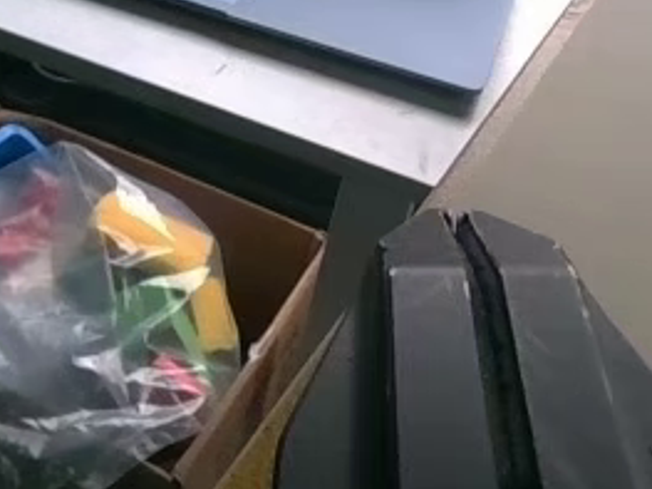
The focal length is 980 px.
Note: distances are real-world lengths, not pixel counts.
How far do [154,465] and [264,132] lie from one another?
1.116 feet

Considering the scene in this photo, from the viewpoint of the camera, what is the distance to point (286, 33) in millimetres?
435

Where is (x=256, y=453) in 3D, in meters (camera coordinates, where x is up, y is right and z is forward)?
(-0.023, -0.008, 0.111)

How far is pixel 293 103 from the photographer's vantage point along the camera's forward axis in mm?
416

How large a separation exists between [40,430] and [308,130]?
364mm

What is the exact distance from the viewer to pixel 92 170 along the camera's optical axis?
27.85 inches

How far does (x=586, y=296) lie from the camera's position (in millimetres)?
74

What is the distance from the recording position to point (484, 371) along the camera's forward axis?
0.07 meters

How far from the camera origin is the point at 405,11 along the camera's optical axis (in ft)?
1.55

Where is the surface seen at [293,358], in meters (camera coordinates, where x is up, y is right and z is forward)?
(-0.077, -0.021, 0.671)

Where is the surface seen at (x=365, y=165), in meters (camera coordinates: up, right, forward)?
(0.032, 0.016, 0.395)

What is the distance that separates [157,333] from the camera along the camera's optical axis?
680 mm

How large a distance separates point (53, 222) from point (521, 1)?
1.228ft

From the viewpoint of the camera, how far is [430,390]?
0.07 metres

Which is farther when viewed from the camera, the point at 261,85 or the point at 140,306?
the point at 140,306

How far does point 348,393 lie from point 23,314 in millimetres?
647

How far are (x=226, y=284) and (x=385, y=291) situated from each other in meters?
0.69

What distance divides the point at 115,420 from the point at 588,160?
550 millimetres

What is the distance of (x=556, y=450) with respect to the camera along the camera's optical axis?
63 mm
